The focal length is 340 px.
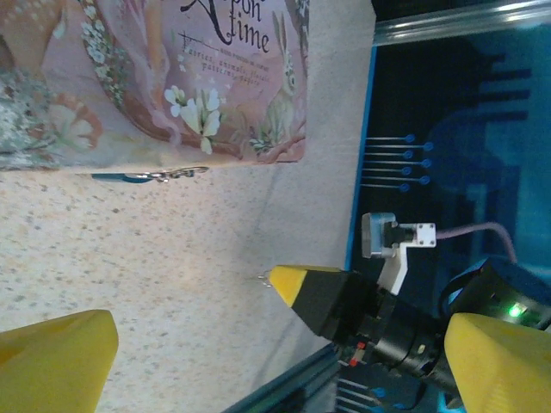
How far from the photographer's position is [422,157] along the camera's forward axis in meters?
0.725

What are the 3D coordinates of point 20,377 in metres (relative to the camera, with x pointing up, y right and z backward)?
(-0.031, -0.047, -0.061)

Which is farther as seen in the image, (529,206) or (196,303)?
(529,206)

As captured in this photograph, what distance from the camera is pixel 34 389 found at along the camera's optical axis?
2.53 inches

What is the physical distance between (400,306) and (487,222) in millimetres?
475

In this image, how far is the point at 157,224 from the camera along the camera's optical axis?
25.1 centimetres

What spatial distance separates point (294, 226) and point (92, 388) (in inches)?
15.32

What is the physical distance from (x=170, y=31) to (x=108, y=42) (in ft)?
0.106

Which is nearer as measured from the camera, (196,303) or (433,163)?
(196,303)

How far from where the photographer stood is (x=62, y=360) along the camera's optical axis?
72mm

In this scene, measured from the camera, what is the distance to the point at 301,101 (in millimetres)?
255

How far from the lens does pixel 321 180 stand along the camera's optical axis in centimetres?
54.0

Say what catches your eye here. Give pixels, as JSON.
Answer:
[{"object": "padlock", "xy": [147, 178]}]

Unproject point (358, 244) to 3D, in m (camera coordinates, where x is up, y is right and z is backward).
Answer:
(-0.087, 0.187, -0.754)

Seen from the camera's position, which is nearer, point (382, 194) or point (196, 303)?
point (196, 303)

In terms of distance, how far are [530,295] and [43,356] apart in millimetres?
291

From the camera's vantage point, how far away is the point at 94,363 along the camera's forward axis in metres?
0.083

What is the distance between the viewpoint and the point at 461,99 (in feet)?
2.314
